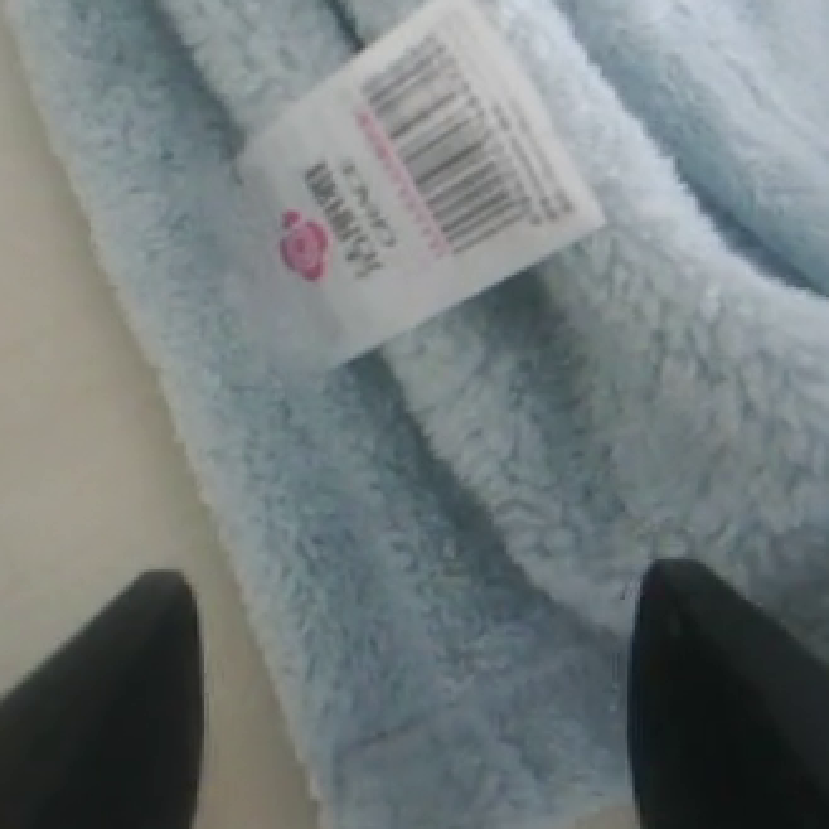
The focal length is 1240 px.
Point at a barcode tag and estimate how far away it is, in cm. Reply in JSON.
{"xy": [391, 200], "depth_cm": 14.8}
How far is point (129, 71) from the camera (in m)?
0.150
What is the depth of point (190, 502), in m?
0.141
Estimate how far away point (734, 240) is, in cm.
18.0
